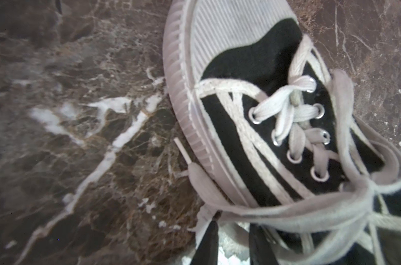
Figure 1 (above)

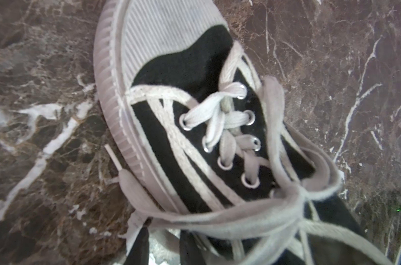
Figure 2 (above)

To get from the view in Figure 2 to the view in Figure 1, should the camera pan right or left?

Left.

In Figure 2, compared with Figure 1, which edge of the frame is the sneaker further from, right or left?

Right.

